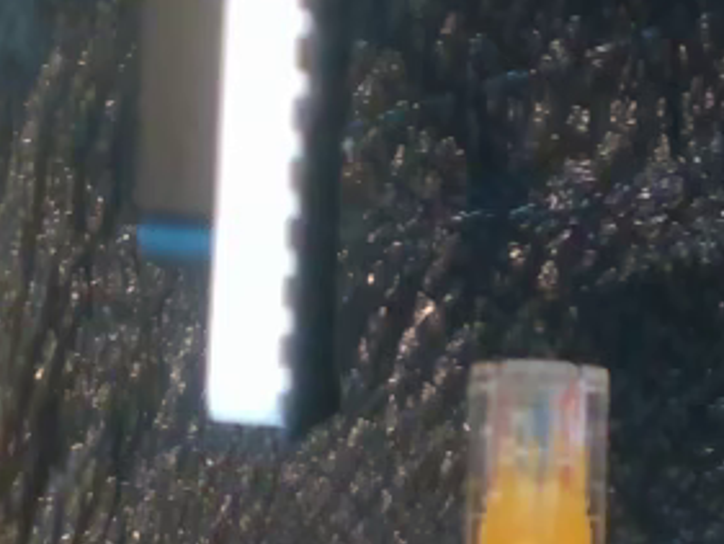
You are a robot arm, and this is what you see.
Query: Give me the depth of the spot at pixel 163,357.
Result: The camera is 0.44 m from the spot at pixel 163,357.
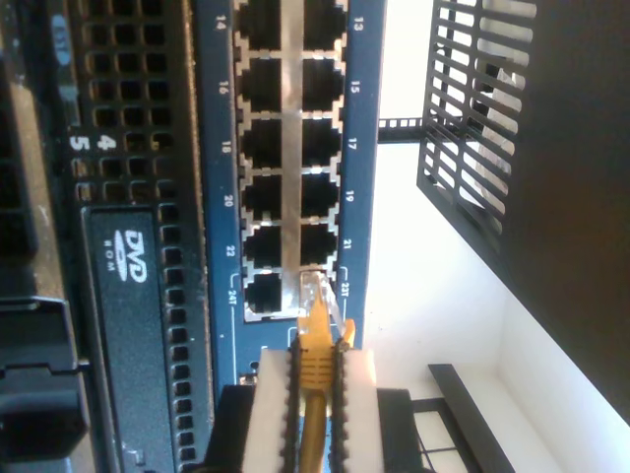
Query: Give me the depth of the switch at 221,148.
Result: The camera is 0.15 m from the switch at 221,148.
